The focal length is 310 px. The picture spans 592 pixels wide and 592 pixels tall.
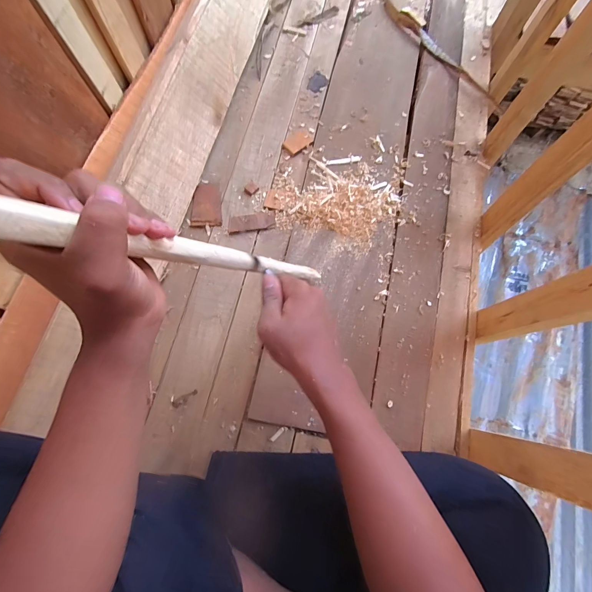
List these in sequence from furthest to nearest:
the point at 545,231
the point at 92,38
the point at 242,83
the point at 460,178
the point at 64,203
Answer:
the point at 545,231, the point at 242,83, the point at 460,178, the point at 92,38, the point at 64,203

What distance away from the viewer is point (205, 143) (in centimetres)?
62.6

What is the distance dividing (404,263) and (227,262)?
39.1 cm

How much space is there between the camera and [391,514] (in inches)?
10.65

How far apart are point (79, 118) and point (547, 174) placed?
72.1 cm

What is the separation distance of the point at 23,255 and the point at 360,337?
1.514 feet

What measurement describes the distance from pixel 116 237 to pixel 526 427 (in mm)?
1210

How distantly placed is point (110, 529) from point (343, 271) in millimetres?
467

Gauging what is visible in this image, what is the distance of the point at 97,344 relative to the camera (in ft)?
0.692

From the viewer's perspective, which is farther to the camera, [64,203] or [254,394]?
[254,394]

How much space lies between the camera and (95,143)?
51.9cm

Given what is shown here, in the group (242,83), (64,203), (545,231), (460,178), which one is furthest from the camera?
(545,231)

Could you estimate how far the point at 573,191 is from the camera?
1027mm

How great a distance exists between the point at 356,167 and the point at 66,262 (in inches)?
23.16

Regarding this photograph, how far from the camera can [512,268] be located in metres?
1.020

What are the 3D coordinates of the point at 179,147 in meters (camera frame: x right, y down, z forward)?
(-0.226, -0.287, 0.590)

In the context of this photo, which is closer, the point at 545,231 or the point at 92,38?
the point at 92,38

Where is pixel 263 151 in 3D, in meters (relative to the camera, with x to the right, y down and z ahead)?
(-0.070, -0.310, 0.656)

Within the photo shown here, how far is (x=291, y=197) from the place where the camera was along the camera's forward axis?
613 mm

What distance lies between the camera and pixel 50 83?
0.427 meters

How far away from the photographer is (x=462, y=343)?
0.539 metres

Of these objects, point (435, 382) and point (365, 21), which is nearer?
point (435, 382)

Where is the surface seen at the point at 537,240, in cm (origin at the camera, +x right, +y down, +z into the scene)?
(80.2, -18.6, 102.2)
